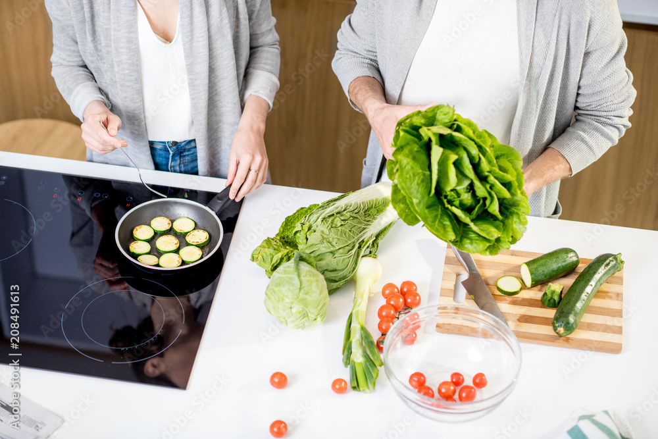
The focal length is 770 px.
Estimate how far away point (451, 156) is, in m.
1.135
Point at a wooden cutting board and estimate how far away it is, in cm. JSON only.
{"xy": [539, 315], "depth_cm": 134.6}
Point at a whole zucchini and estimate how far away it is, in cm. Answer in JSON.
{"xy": [584, 292], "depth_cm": 133.2}
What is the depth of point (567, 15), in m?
1.438
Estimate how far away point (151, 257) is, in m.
1.401
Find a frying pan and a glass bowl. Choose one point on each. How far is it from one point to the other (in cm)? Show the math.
Frying pan: pixel (172, 214), depth ≈ 149.7 cm
Glass bowl: pixel (449, 356), depth ≈ 128.8 cm
Offset across the image ≈ 56.3 cm
Depth offset = 149.7 - 128.8 = 20.9 cm
Straight-line distance = √(offset across the image² + depth offset²) = √(56.3² + 20.9²) = 60.1 cm
